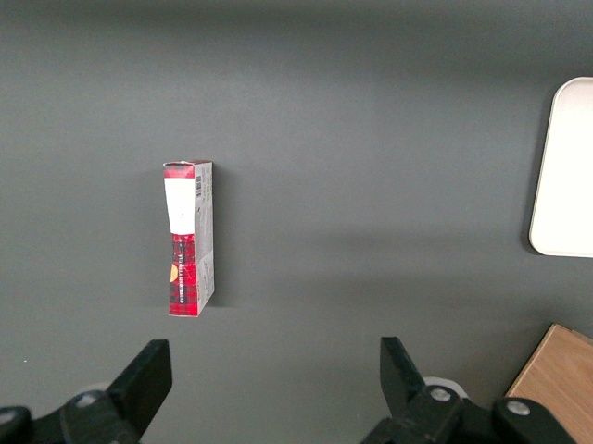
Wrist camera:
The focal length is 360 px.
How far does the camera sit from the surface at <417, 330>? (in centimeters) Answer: 57.9 cm.
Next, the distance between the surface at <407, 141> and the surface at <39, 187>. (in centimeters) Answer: 54.5 cm.
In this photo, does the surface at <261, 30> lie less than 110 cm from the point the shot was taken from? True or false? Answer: True.
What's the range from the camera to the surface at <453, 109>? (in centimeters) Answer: 51.2 cm.
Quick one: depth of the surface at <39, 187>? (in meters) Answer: 0.528 m.
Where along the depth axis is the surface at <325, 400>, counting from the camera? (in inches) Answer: 23.7 in.
